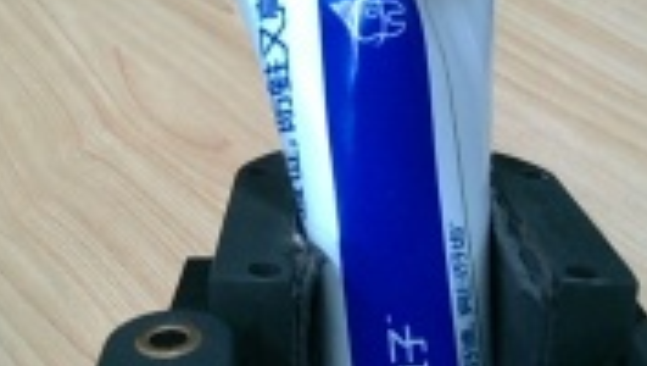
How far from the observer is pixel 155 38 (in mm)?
393

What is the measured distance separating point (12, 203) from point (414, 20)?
0.295 meters

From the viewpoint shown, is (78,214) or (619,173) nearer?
(619,173)

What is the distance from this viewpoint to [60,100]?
1.225 ft

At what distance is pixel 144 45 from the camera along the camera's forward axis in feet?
1.279

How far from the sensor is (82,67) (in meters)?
0.386

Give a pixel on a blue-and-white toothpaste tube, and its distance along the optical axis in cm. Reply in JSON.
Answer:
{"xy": [381, 118], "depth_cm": 8.2}

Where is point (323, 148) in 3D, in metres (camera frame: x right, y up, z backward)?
(0.000, 0.004, -0.083)

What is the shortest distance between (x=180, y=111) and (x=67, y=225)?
0.234ft

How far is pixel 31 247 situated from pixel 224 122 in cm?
9.6

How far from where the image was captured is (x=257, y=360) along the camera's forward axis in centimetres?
8.0

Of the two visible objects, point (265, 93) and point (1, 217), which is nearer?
point (1, 217)

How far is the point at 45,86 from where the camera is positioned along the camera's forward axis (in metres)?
0.383

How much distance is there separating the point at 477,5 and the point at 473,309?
33mm

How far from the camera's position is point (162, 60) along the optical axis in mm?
381

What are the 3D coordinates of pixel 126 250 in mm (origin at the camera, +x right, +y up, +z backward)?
(-78, -27, -314)

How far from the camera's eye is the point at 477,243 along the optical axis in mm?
86

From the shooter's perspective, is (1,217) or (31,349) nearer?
(31,349)
